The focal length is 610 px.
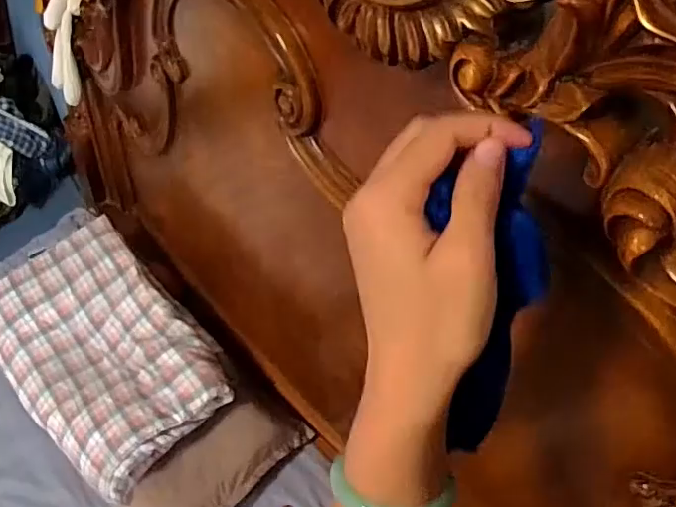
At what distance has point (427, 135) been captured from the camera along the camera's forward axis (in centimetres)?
25.0

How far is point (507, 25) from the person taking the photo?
12.14 inches

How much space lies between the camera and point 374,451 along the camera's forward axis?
27.6cm

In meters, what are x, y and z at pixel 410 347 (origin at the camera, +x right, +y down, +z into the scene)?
(0.029, 0.038, 0.245)

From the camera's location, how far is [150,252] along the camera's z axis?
54.68 inches

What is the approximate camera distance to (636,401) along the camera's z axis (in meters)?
0.404

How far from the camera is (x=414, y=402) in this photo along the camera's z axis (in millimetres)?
255

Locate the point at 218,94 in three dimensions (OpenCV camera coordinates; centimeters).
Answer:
(-15.2, -18.3, 70.8)

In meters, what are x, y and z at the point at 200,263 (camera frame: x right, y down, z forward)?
(-0.266, 0.018, 1.140)

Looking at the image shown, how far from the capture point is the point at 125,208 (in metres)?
1.423

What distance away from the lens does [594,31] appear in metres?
0.236

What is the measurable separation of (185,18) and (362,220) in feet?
1.801

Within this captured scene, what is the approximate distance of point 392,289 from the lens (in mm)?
247
